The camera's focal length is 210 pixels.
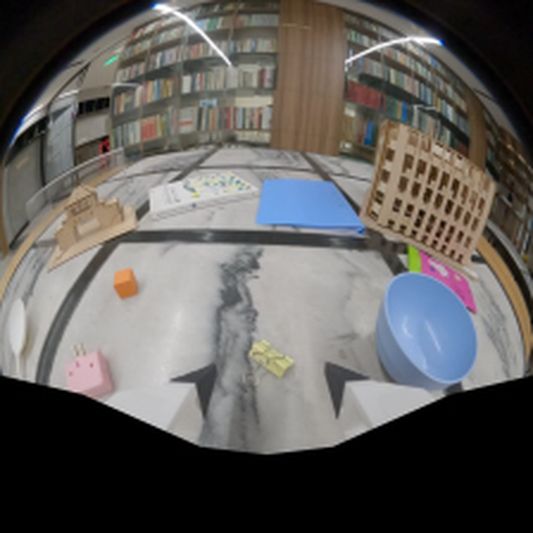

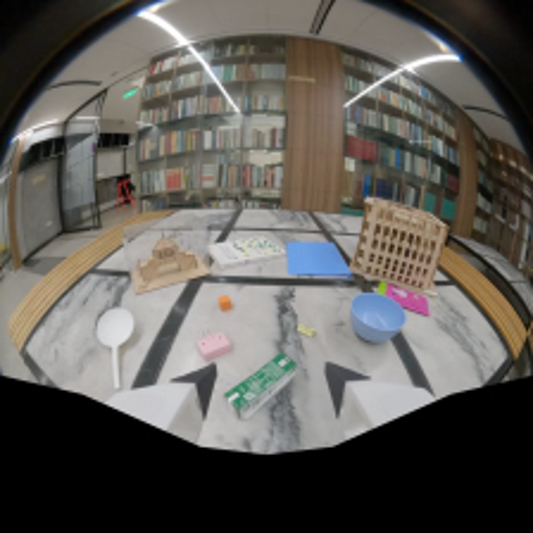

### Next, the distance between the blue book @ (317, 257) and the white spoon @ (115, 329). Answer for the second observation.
76.1 cm.

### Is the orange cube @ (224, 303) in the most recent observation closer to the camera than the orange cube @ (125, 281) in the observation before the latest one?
No.

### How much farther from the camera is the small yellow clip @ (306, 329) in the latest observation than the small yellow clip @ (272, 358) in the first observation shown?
28.9 cm.

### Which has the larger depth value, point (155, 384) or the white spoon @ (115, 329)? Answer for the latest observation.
The white spoon @ (115, 329).

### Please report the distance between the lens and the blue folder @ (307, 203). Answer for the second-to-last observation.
49.8 cm.

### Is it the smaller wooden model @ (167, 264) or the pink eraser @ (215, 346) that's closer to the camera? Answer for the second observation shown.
The pink eraser.

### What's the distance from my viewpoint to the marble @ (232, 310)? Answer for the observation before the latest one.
24.9 cm.

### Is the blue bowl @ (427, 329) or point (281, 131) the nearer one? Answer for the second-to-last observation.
The blue bowl @ (427, 329).

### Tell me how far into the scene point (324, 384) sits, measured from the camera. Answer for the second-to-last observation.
18.0 cm.

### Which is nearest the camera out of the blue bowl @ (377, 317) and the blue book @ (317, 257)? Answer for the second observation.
The blue bowl.

